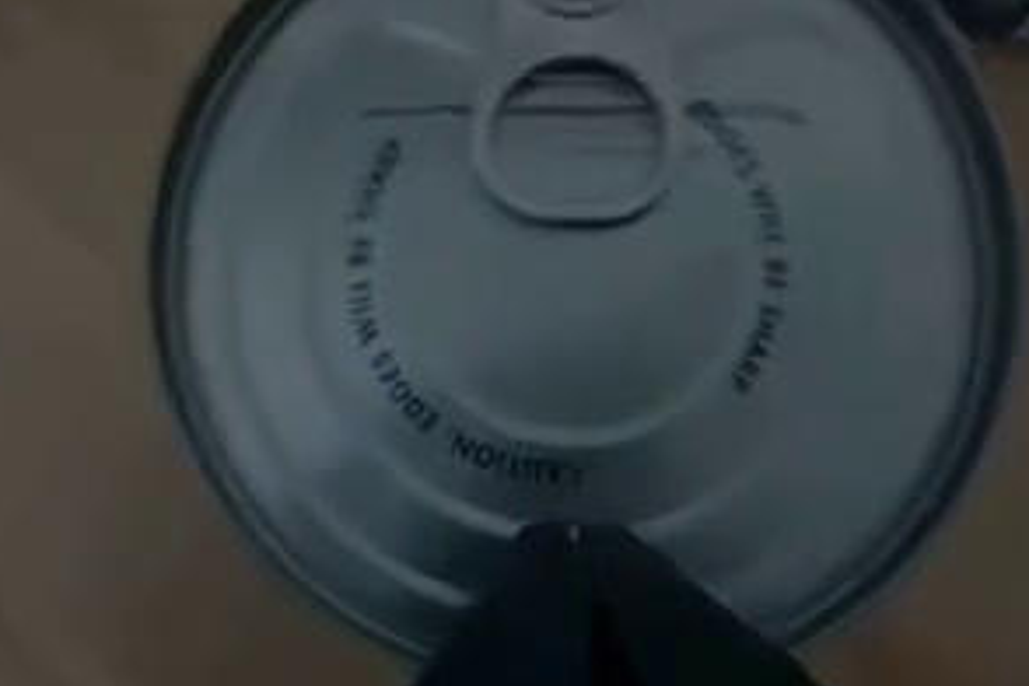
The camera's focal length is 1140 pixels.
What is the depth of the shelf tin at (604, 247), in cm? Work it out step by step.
True size ~ 8.8 cm
Endpoints: (150, 256), (1015, 240)
Size in the image = sqrt((1015 - 150)**2 + (256 - 240)**2) = 865 px
Distance = focal length * true size / size in the image = 1140 * 8.8 / 865 = 11.6 cm
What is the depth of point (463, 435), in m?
0.110
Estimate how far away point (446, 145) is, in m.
0.113
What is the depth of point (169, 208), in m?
0.117
